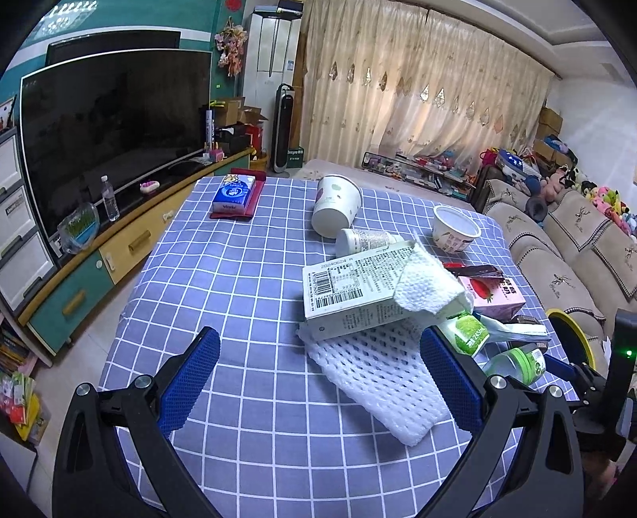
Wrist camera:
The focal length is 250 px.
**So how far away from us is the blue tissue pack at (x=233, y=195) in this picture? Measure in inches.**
Estimated at 13.9 inches.

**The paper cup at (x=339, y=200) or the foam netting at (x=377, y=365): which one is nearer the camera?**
Going with the foam netting.

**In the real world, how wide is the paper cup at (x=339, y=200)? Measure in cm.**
Somewhere near 6.2 centimetres.

